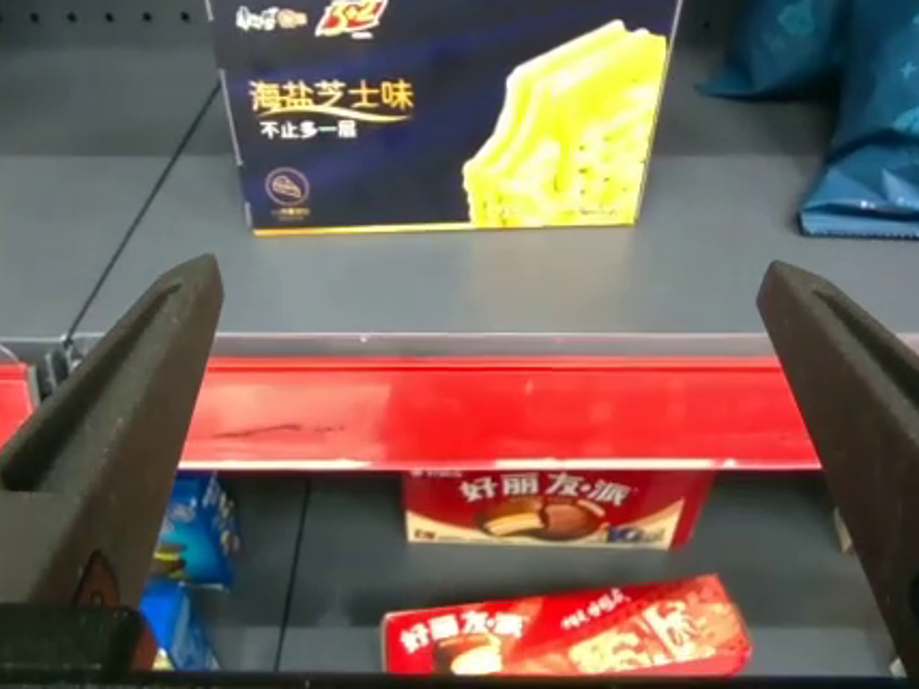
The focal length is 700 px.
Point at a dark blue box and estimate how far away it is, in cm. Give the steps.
Position in the image: (445, 89)
Edge pixels: (222, 90), (665, 79)
Size in the image = √((665 − 222)² + (90 − 79)²) = 443 px
True size ≈ 15.7 cm
Depth = focal length × true size ÷ size in the image = 700 × 15.7 ÷ 443 = 24.8 cm
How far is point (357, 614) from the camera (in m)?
0.569
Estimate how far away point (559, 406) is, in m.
0.237
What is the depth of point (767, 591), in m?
0.582
